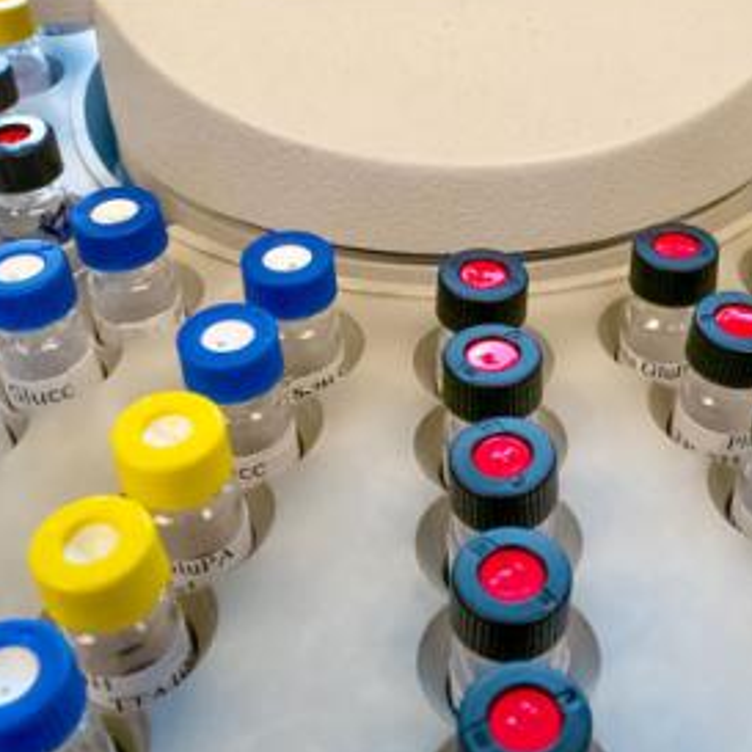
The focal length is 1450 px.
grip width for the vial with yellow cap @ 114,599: 1.1 centimeters.
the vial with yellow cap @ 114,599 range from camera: 12.0 centimeters.
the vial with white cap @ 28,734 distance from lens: 11.2 centimeters.
